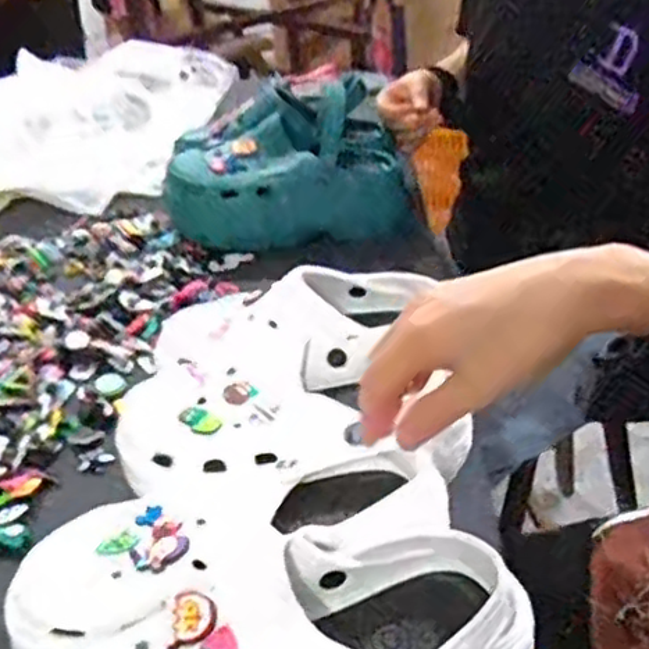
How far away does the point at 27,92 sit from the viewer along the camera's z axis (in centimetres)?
126.4

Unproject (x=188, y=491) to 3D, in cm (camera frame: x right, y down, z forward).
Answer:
(-8.7, 10.8, 52.8)

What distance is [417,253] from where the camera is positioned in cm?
91.9

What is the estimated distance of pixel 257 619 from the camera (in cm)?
39.4

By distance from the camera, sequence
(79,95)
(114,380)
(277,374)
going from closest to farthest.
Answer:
(277,374) < (114,380) < (79,95)

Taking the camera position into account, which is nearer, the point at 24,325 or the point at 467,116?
the point at 24,325

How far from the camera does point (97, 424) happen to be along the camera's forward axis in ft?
2.285

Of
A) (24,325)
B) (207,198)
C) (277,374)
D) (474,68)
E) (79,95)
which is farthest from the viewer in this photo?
(79,95)

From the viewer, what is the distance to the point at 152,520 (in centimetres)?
48.5

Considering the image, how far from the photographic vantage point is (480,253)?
114.5 cm

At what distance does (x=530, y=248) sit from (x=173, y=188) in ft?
1.626

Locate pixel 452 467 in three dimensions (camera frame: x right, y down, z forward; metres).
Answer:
(0.092, 0.103, 0.580)

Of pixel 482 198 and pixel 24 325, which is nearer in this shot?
pixel 24 325

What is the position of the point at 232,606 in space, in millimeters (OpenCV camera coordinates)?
(-46, 141, 402)

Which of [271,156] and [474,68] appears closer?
[271,156]

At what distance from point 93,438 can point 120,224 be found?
38.1 centimetres

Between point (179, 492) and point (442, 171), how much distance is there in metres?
0.684

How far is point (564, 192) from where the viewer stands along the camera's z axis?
1090 millimetres

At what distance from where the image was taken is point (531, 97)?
3.395 ft

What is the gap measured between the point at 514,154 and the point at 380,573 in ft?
2.547

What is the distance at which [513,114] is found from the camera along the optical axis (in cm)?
106.3

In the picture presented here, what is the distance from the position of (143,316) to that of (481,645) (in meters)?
0.526

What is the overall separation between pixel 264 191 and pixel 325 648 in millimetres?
604
